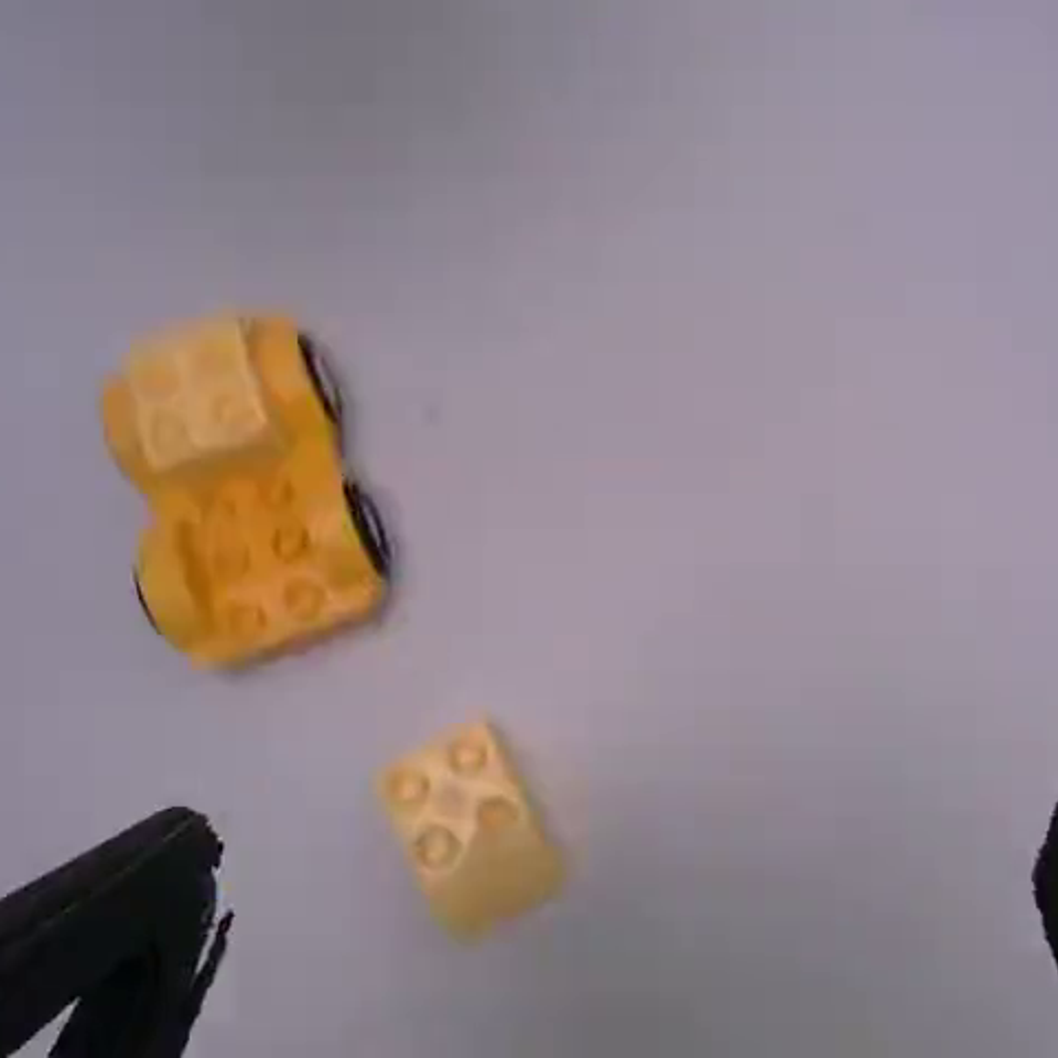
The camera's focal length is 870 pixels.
What is the longest measurement of the paler yellow block at pixel (483, 860) in mm? Leave out the unit.
49

How wide does the hand have to open to take the paler yellow block at pixel (483, 860) in mm? Leave out the unit.
33

How far off is the paler yellow block at pixel (483, 860) from whoever took this picture in mm? Leave out the unit.
220

